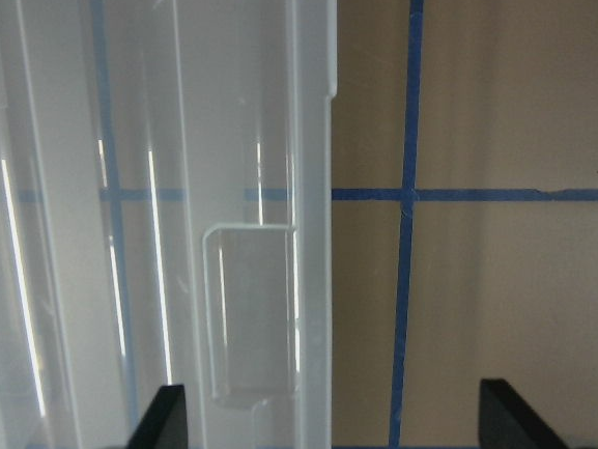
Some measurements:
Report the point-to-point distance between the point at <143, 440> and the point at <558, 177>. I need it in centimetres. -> about 37.5 cm
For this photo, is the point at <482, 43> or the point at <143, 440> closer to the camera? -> the point at <143, 440>
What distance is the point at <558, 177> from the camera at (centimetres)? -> about 38.6 cm
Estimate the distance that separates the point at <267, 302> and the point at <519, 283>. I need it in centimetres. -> about 21.3 cm
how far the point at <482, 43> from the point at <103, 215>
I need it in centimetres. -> about 32.6 cm
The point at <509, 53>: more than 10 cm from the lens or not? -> yes
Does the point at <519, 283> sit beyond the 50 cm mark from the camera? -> no
